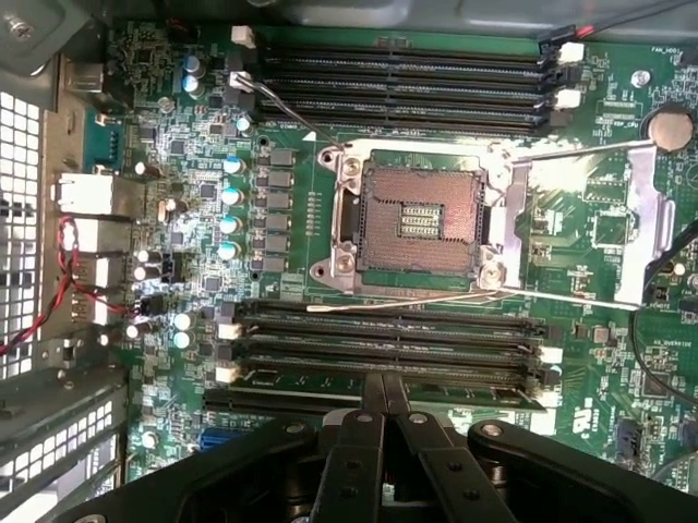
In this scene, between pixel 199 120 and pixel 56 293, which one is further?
pixel 199 120

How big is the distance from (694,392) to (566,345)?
0.219 feet

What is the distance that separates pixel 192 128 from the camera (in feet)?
0.70

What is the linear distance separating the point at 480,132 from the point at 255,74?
11.0cm

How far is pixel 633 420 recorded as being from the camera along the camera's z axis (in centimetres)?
21.1

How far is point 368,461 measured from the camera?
8.7 cm

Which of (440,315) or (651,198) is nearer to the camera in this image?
(651,198)

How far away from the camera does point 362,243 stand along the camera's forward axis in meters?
0.21

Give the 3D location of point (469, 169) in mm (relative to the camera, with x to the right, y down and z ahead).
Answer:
(59, -47, 208)

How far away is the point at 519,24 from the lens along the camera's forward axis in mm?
196

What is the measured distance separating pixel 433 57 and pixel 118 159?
163 mm

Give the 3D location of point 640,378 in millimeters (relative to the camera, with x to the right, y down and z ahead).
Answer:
(144, 55, 210)

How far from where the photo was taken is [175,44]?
0.698 feet

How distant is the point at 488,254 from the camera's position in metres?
0.21

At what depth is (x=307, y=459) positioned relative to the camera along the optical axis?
0.10 metres

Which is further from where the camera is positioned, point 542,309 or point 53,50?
point 542,309

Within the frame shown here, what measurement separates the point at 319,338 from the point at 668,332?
0.562 ft
